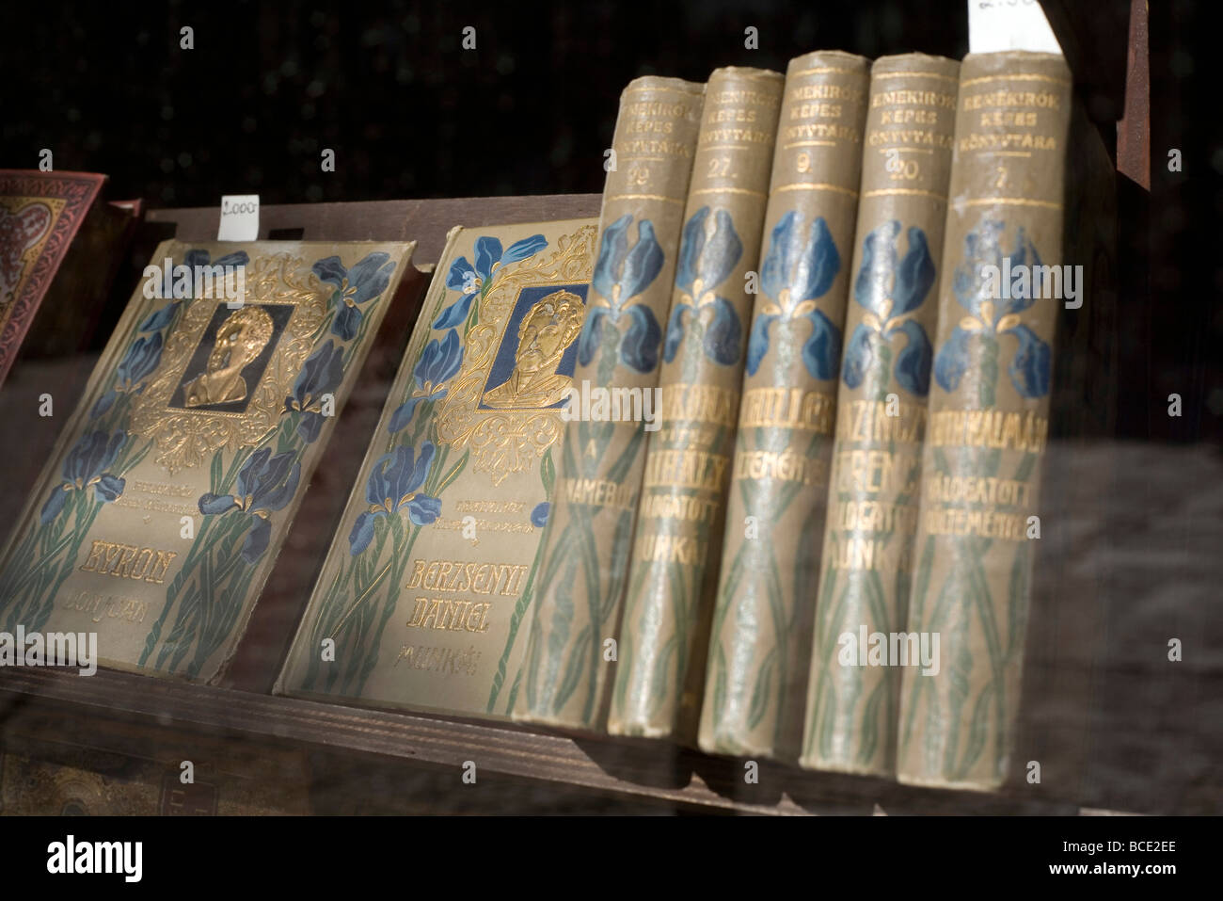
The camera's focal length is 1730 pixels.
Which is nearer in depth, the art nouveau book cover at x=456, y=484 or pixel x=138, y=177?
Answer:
the art nouveau book cover at x=456, y=484
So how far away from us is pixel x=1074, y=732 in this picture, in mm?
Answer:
507 millimeters
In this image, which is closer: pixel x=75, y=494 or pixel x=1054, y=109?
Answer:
pixel x=1054, y=109
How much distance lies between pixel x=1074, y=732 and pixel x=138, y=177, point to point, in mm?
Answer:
537 millimeters
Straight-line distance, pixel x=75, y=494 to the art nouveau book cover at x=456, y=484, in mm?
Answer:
166 millimeters
